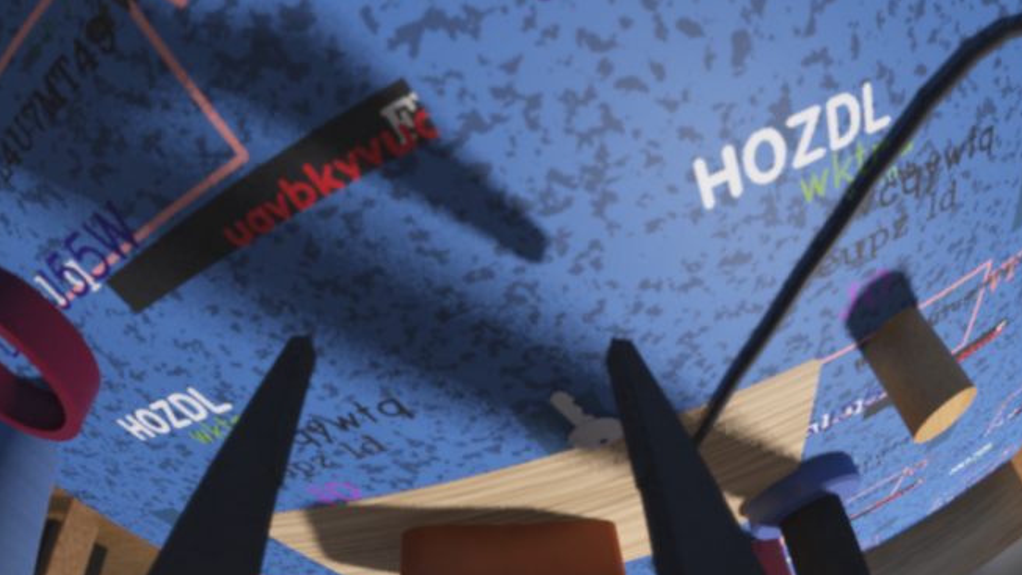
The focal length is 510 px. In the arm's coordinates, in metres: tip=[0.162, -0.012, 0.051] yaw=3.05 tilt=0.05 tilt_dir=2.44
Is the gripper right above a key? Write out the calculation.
Key: at (587, 422)
Where the gripper would land: (458, 287)
Error right in the picture ≈ 0.054 m
Error up in the picture ≈ -0.071 m
Picture right, in the arm's axes = (cos(yaw), sin(yaw)) = (cos(3.05), sin(3.05)) = (-0.996, 0.091)
Picture up, in the arm's axes = (-sin(yaw), cos(yaw)) = (-0.091, -0.996)
Move = error right × picture right + error up × picture up = 0.054 × (-0.996, 0.091) + (-0.071) × (-0.091, -0.996) = (-0.047, 0.076) m
Target = tip + move = (0.162, -0.012) + (-0.047, 0.076) = (0.115, 0.064) m
Length of the move = √((-0.047)² + 0.076²) = 0.089 m
Lined up (within 0.02 m)? 0.089 ≥ 0.02, so no
